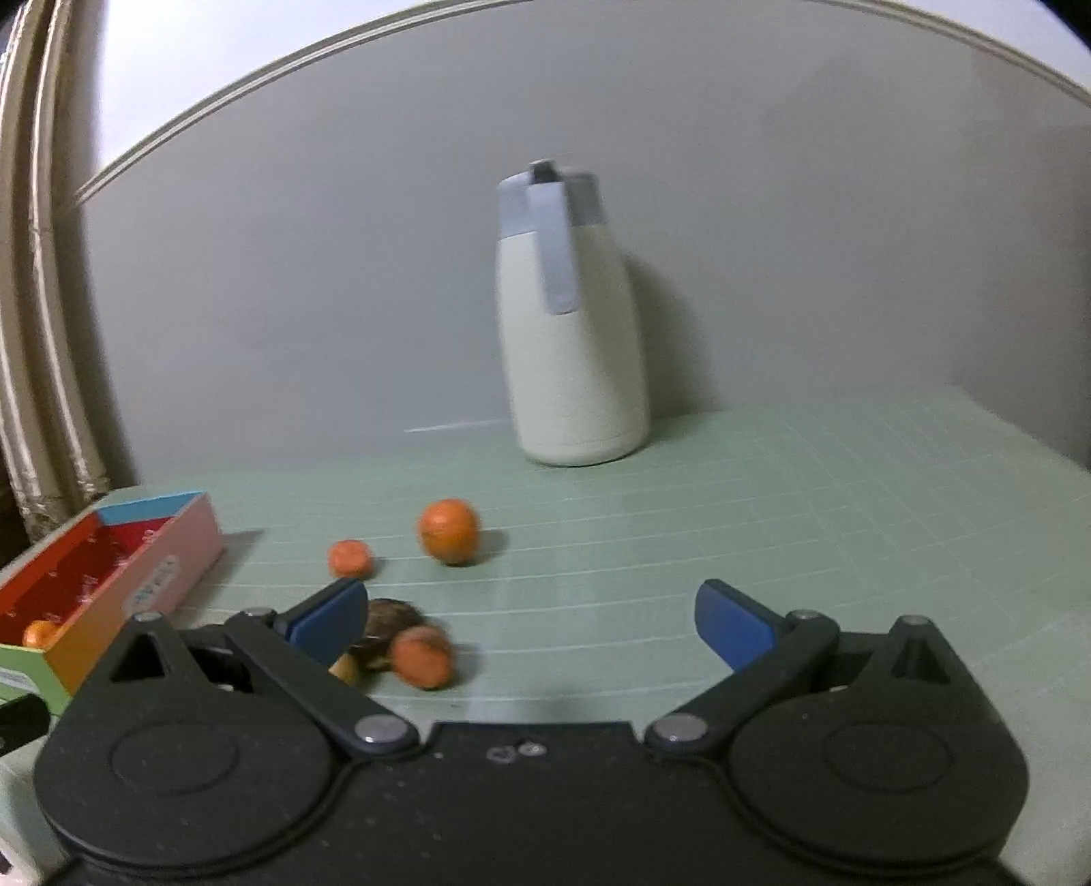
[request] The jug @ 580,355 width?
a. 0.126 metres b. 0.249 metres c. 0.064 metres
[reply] a
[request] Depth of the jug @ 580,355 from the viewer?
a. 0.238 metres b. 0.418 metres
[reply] b
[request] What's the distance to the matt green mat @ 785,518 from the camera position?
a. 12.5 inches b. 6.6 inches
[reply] a
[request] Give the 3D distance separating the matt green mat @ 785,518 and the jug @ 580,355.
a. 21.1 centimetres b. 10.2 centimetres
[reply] a
